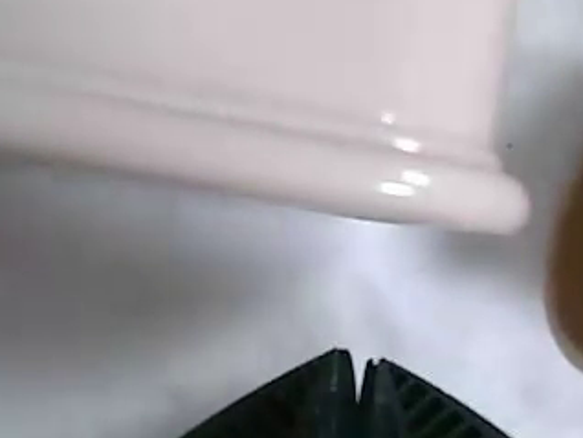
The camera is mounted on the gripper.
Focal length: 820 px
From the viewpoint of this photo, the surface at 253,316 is 15.0 centimeters away.
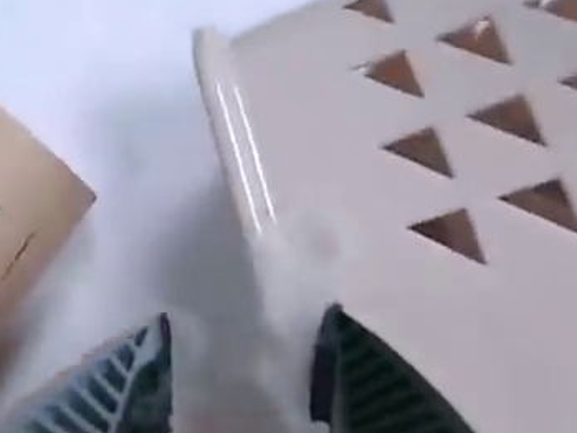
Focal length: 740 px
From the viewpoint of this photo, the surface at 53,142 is 20.9 centimeters away.
